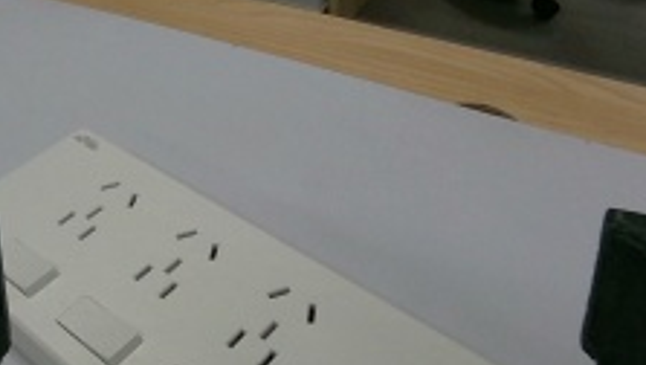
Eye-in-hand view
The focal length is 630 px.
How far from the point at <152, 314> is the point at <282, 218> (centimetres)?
Roughly 8.7 cm.

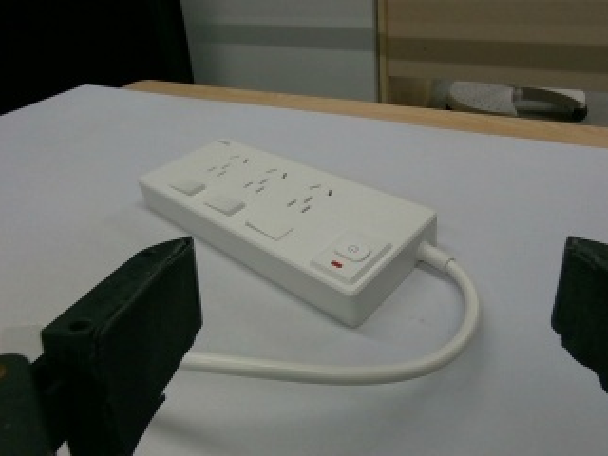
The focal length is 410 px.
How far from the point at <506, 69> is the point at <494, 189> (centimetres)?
Roughly 119.2 cm.

